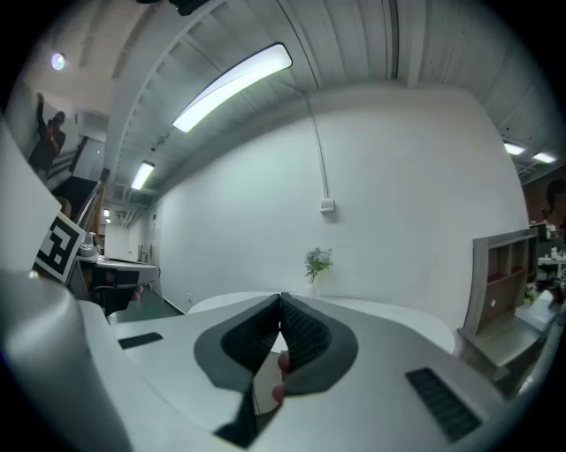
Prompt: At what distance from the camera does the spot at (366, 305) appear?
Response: 55.1 cm

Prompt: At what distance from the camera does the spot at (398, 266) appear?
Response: 59.1 cm

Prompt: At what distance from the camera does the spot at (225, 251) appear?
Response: 115.8 cm

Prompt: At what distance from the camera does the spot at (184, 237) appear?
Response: 154.6 cm

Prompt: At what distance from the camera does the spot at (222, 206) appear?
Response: 124.6 cm

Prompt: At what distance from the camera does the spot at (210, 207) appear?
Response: 133.9 cm

